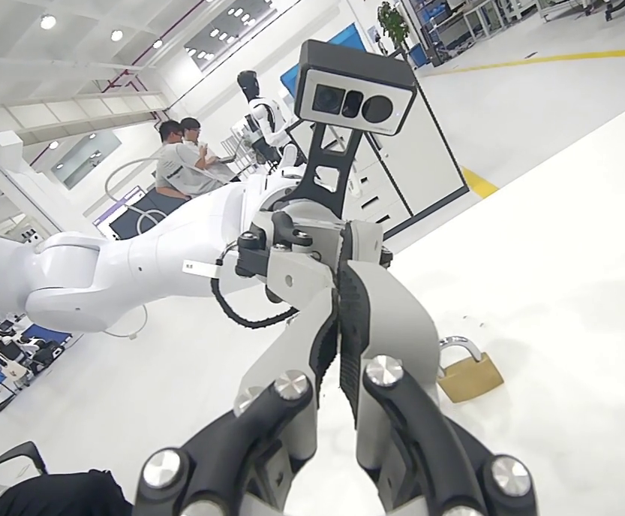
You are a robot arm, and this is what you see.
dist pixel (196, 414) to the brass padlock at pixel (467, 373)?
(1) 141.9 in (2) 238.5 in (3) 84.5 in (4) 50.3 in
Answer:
(3) 84.5 in
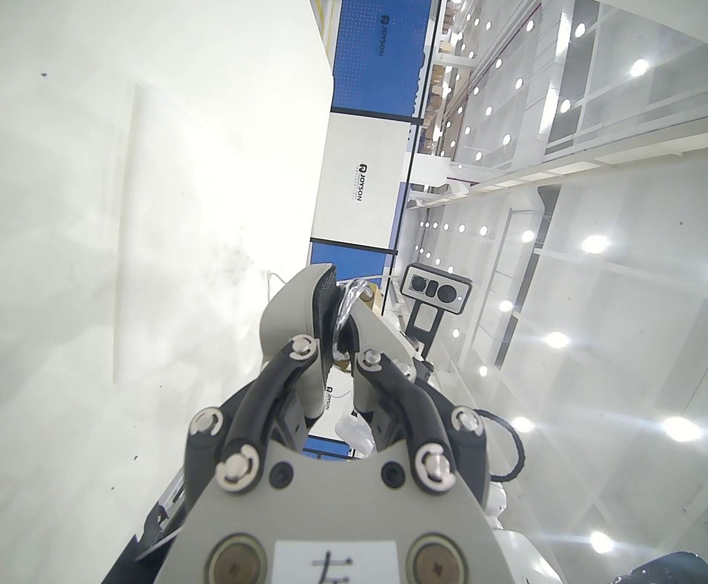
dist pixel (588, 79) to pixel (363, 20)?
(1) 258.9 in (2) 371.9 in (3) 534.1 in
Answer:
(1) 258.9 in
